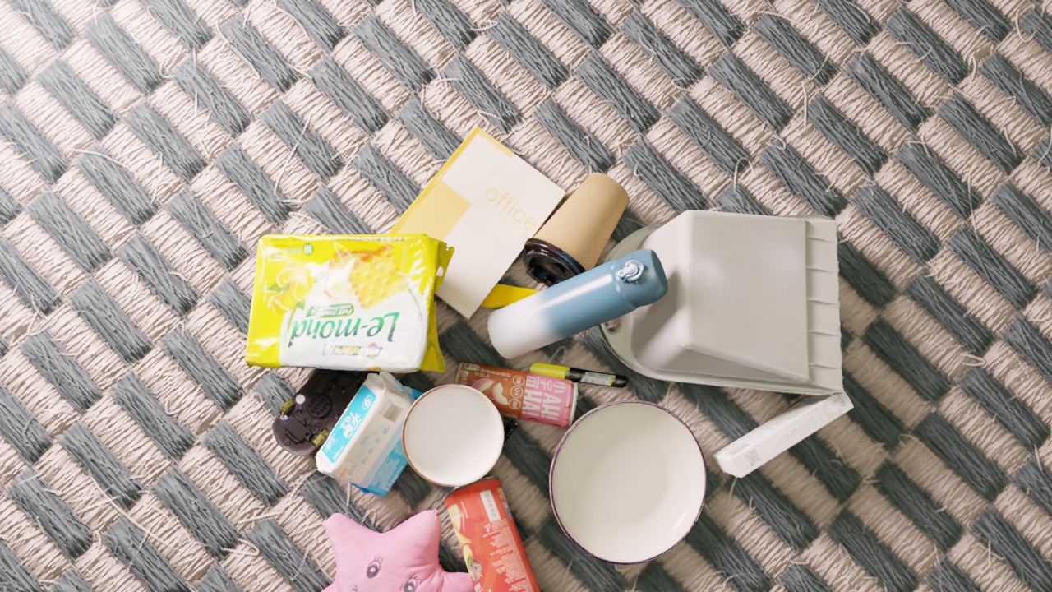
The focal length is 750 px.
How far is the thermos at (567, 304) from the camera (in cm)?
87.1
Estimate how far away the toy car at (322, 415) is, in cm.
91.8
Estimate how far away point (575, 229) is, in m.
0.879
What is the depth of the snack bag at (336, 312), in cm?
87.6
